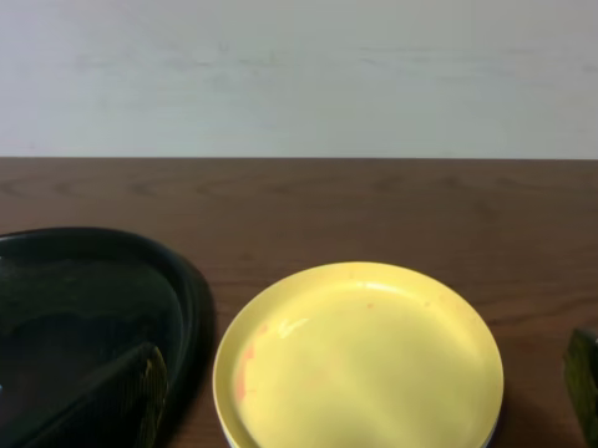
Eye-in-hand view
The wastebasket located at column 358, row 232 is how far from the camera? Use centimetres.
no wastebasket visible

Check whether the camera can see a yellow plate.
yes

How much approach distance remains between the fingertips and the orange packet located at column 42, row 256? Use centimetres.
no orange packet visible

